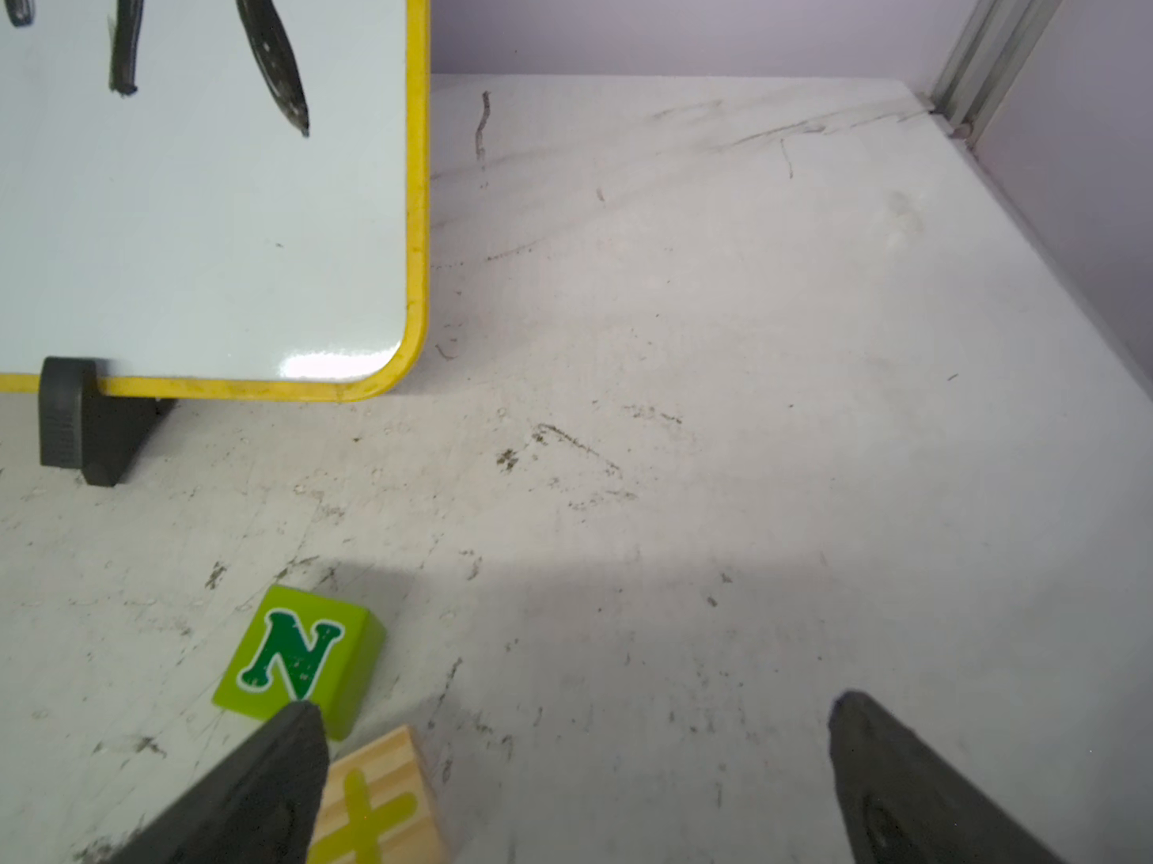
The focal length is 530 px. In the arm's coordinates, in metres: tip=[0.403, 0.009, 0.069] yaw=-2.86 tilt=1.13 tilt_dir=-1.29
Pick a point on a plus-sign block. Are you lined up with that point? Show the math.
Plus-sign block: pixel (381, 821)
Going straight down, the gripper lands at: (570, 772)
Gap right in the picture: about -0.043 m
Gap up in the picture: about -0.012 m
Picture right, in the arm's axes = (cos(yaw), sin(yaw)) = (cos(-2.86), sin(-2.86)) = (-0.961, -0.278)
Picture up, in the arm's axes = (-sin(yaw), cos(yaw)) = (0.278, -0.961)
Move = gap right * picture right + gap up * picture up = -0.043 * (-0.961, -0.278) + (-0.012) * (0.278, -0.961) = (0.038, 0.023) m
New position = tip + move = (0.403, 0.009) + (0.038, 0.023) = (0.441, 0.032) m
Length of the move = sqrt(0.038^2 + 0.023^2) = 0.044 m
Lined up (within 0.02 m)? 0.044 >= 0.02, so no
